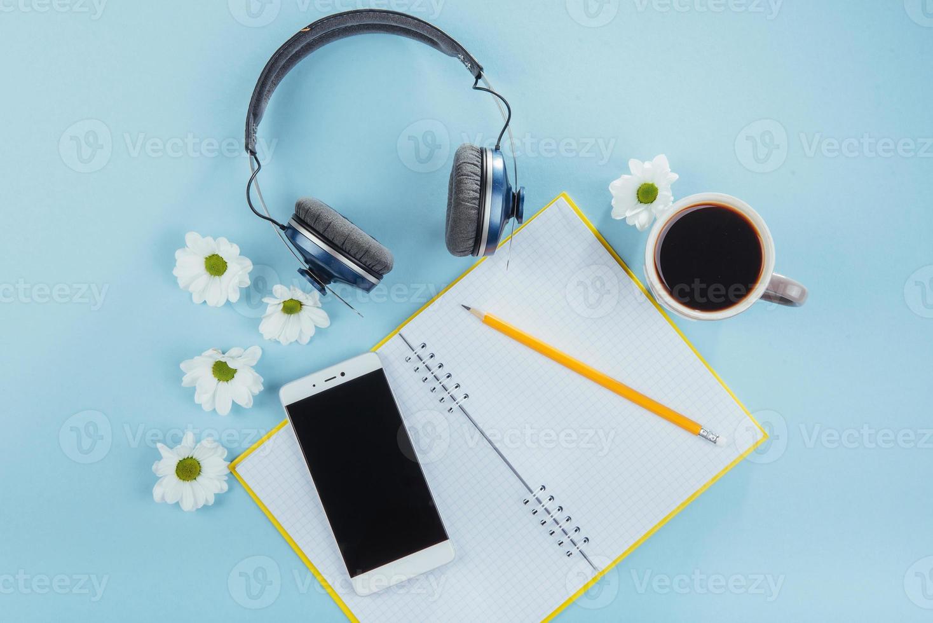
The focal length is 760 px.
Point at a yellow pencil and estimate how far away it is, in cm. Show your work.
Position in the image: (595, 376)
Opposite edges: (461, 305), (724, 443)
Apparent size = √((724 - 461)² + (443 - 305)²) = 297 px
Real size ≈ 19.8 cm
Depth = focal length · real size / apparent size = 760 · 19.8 / 297 = 50.7 cm
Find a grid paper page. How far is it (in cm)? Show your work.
Position in the image: (566, 405)
Opposite edges: (488, 259), (678, 505)
Apparent size = √((678 - 488)² + (505 - 259)²) = 311 px
Real size ≈ 20.9 cm
Depth = focal length · real size / apparent size = 760 · 20.9 / 311 = 51.1 cm
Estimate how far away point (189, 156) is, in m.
0.518
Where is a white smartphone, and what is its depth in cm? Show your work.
Position in the image: (367, 474)
Opposite edges: (326, 369), (408, 578)
Apparent size = √((408 - 326)² + (578 - 369)²) = 225 px
Real size ≈ 15.0 cm
Depth = focal length · real size / apparent size = 760 · 15.0 / 225 = 50.7 cm
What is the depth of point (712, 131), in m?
0.517
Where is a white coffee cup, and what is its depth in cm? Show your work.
Position in the image: (761, 287)
Opposite edges: (648, 237), (805, 293)
Apparent size = √((805 - 648)² + (293 - 237)²) = 167 px
Real size ≈ 9.9 cm
Depth = focal length · real size / apparent size = 760 · 9.9 / 167 = 45.1 cm
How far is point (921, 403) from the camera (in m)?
0.524
